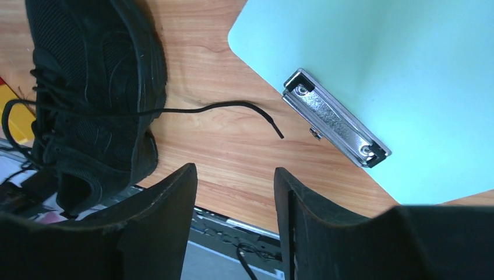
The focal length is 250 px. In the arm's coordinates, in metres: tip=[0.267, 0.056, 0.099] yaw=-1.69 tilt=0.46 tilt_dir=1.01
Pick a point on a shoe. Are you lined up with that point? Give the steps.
Shoe: pixel (98, 72)
Spot straight below the gripper: (280, 98)
Offset right in the picture ≈ -0.139 m
Offset up in the picture ≈ 0.023 m
Picture right, in the arm's axes = (cos(yaw), sin(yaw)) = (cos(-1.69), sin(-1.69)) = (-0.119, -0.993)
Picture up, in the arm's axes = (-sin(yaw), cos(yaw)) = (0.993, -0.119)
Move = offset right × picture right + offset up × picture up = -0.139 × (-0.119, -0.993) + 0.023 × (0.993, -0.119) = (0.039, 0.135) m
Target = tip + move = (0.267, 0.056) + (0.039, 0.135) = (0.306, 0.191) m
Distance to move = √(0.039² + 0.135²) = 0.141 m
Lined up (within 0.02 m)? 0.141 ≥ 0.02, so no
